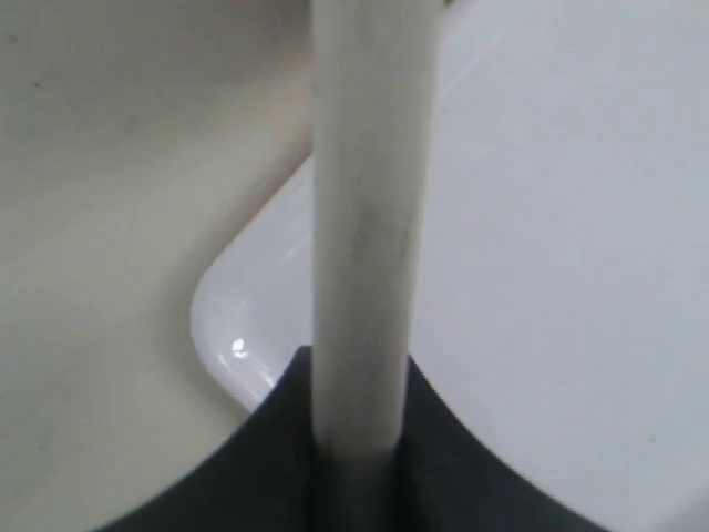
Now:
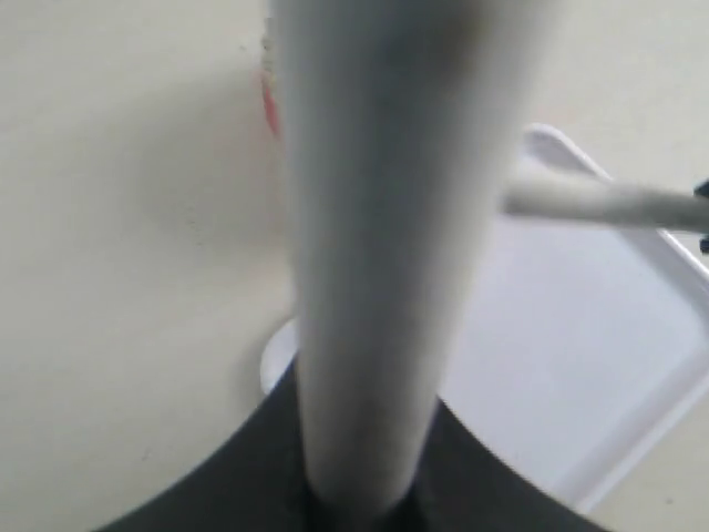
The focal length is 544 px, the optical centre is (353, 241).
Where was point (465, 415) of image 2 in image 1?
[557, 365]
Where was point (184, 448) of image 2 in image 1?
[82, 430]
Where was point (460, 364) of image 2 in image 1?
[550, 277]
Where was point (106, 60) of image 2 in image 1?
out of view
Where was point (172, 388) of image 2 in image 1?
[39, 341]
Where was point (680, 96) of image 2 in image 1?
out of view
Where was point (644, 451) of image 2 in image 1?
out of view
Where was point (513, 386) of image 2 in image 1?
[652, 312]
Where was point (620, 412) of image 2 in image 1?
out of view
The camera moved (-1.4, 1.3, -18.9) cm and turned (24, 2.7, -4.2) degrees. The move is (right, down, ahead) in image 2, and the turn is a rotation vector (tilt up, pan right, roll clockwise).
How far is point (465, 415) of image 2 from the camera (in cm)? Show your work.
In image 1: (557, 365)
Lens distortion: small
Without the rotation = (557, 365) rotated by (-24, -2.7, 4.2) degrees = (549, 662)
Parallax in y = 662 - 415 = 247 px
Pixels from centre = 662 - 241 = 421 px
Depth = (focal length × move down - pixels from centre × move ahead) / parallax = (544 × 1.3 - 421 × (-18.9)) / 247 = (707.2 - (-7956.9)) / 247 = 8664.1 / 247 = 35.1 cm
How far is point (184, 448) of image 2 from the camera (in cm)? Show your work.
In image 1: (82, 430)
Lens distortion: small
Without the rotation = (82, 430) rotated by (-24, -2.7, 4.2) degrees = (-63, 731)
Parallax in y = 731 - 448 = 283 px
Pixels from centre = 731 - 241 = 490 px
Depth = (focal length × move down - pixels from centre × move ahead) / parallax = (544 × 1.3 - 490 × (-18.9)) / 283 = (707.2 - (-9261)) / 283 = 9968.2 / 283 = 35.2 cm
